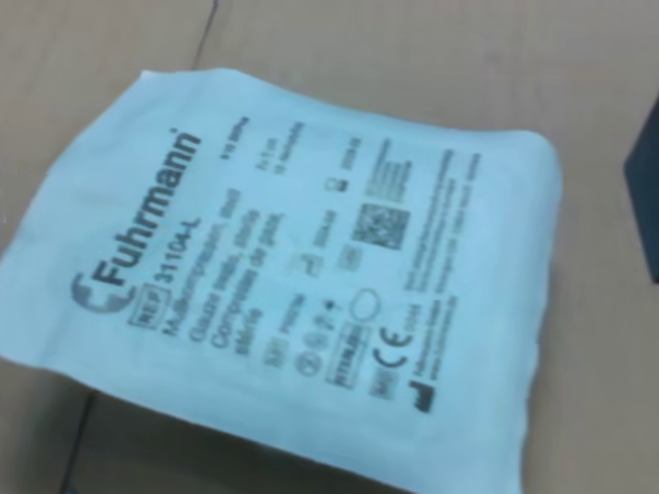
Between the spot at (32, 70) and the cotton packet at (288, 317), the one that comes first in depth is the cotton packet at (288, 317).
As the crow flies, the spot at (285, 391) to the spot at (479, 106) is 0.10 metres.
The depth of the spot at (538, 191) minus the depth of the spot at (285, 391) comes out to 0.03 metres.
From the viewpoint, the spot at (574, 18) is farther than the spot at (388, 391) by approximately 0.10 metres.
Along the camera's viewing axis, the spot at (221, 272) is 0.15 metres out.
The distance from the camera to the spot at (479, 106) is 0.22 metres.
